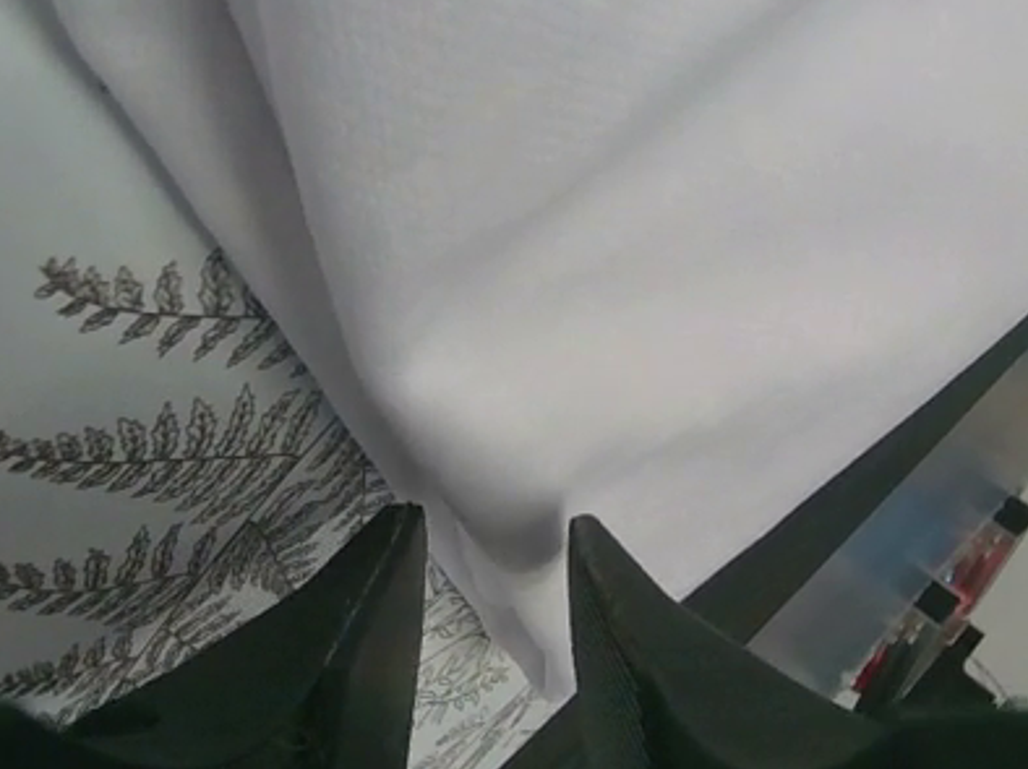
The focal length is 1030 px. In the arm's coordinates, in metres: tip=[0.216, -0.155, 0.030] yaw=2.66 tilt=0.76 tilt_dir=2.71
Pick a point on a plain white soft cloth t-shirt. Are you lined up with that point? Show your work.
Plain white soft cloth t-shirt: at (635, 121)
Going straight down, the gripper lands at: (486, 529)
Offset right in the image ≈ 0.020 m
Offset up in the image ≈ 0.060 m
Image right, in the arm's axes = (cos(yaw), sin(yaw)) = (cos(2.66), sin(2.66)) = (-0.886, 0.463)
Image up, in the arm's axes = (-sin(yaw), cos(yaw)) = (-0.463, -0.886)
Move = offset right × image right + offset up × image up = 0.020 × (-0.886, 0.463) + 0.060 × (-0.463, -0.886) = (-0.045, -0.044) m
Target = tip + move = (0.216, -0.155) + (-0.045, -0.044) = (0.171, -0.199) m
Distance to move = √((-0.045)² + (-0.044)²) = 0.063 m
Lined up (within 0.02 m)? 0.063 ≥ 0.02, so no
